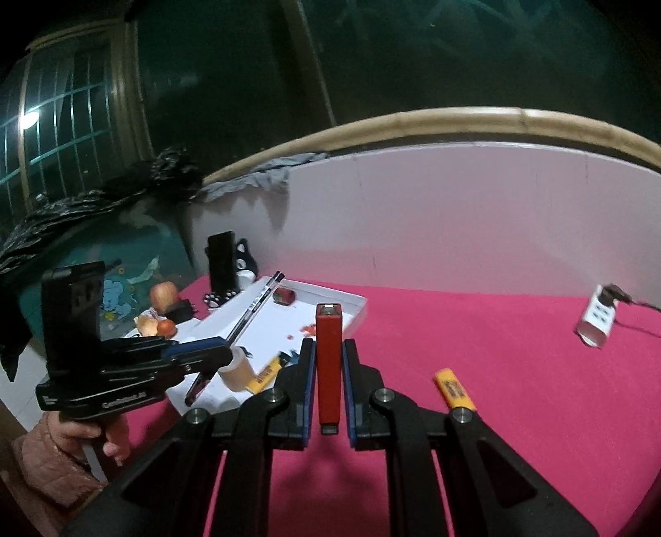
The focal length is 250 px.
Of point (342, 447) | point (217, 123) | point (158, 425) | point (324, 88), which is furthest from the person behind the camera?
point (217, 123)

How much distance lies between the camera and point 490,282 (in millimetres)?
368

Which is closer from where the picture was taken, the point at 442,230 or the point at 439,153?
the point at 439,153

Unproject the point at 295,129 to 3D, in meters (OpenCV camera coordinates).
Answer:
(-0.074, -0.342, 0.510)

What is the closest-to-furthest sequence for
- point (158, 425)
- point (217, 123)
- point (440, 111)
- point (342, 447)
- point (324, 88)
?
point (342, 447) → point (158, 425) → point (440, 111) → point (324, 88) → point (217, 123)

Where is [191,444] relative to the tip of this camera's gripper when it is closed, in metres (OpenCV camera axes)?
(-0.040, 0.011, -0.076)

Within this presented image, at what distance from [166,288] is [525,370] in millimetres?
730

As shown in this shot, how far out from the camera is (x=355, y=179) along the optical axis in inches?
15.80

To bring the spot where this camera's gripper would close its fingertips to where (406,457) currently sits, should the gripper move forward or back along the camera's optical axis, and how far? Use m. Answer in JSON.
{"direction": "back", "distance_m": 0.078}

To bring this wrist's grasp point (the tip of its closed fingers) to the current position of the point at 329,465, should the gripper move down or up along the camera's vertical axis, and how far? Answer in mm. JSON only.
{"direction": "down", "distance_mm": 156}

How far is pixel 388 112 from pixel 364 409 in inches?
22.22

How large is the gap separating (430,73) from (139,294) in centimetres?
88.7

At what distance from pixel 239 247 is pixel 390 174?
0.358 m

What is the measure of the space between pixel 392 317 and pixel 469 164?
26.7cm

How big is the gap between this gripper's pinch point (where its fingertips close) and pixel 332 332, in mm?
26

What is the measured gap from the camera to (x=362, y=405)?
7.7 centimetres

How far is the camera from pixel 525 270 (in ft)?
1.073

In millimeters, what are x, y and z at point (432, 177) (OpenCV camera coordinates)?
(159, -154, 340)

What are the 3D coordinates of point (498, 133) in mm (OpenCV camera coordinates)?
(267, -228, 283)

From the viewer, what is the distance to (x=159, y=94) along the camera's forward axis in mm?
637

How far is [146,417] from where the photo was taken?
0.943 feet

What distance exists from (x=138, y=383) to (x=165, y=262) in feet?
2.047

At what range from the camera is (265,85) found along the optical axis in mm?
475

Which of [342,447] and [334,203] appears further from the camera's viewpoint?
[334,203]

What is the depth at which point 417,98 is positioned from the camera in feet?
1.377

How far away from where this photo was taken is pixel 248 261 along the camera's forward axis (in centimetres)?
56.4

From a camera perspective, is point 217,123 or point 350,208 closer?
point 350,208
